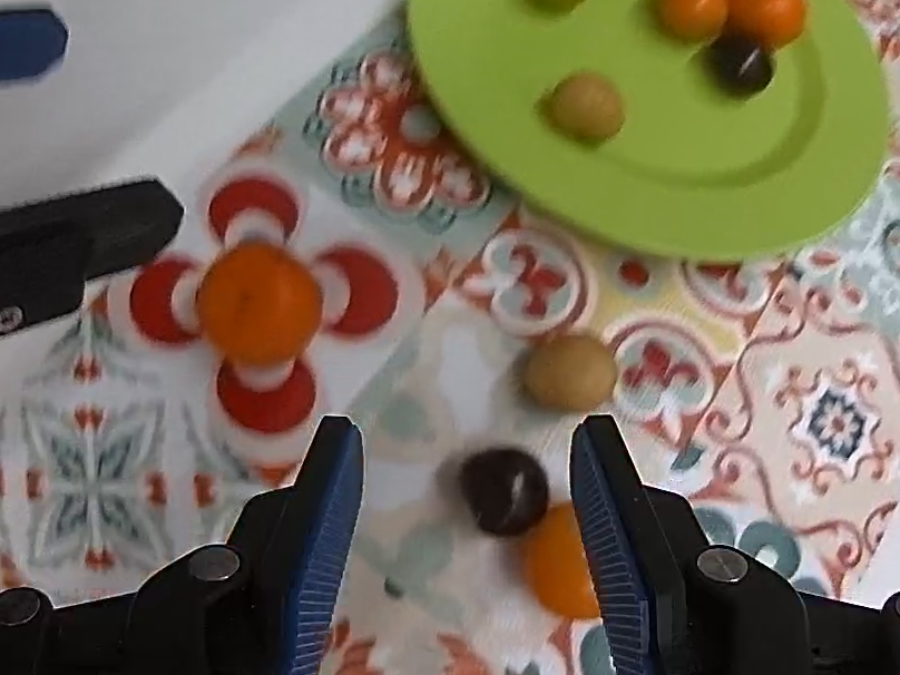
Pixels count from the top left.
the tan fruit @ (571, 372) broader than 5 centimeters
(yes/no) No.
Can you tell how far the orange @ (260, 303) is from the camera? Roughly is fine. Roughly 20 centimeters.
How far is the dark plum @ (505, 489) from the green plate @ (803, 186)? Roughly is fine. Roughly 17 centimeters.
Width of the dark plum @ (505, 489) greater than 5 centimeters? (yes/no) No.
